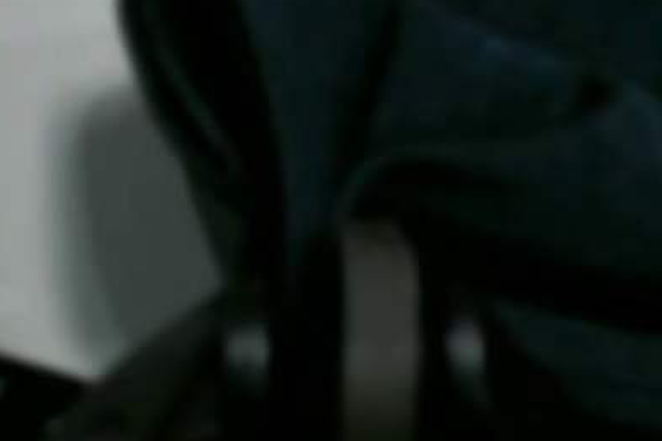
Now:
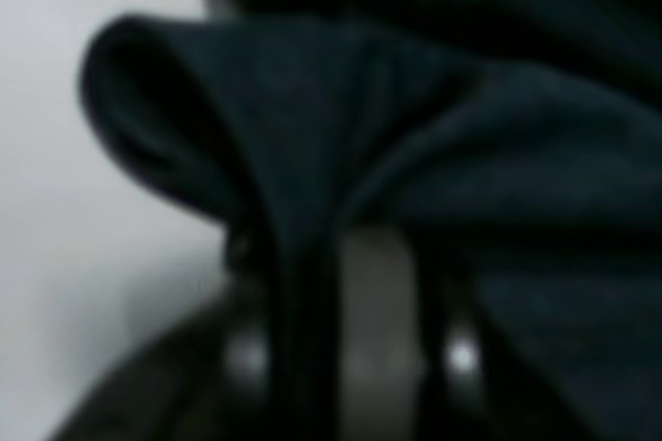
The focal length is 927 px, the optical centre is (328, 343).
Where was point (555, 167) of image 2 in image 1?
moved
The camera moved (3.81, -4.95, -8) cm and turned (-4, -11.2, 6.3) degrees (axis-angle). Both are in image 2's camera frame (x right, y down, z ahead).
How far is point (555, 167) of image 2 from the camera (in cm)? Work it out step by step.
Same point in image 1: it moved, so can't triangulate
Depth ≈ 13.7 cm
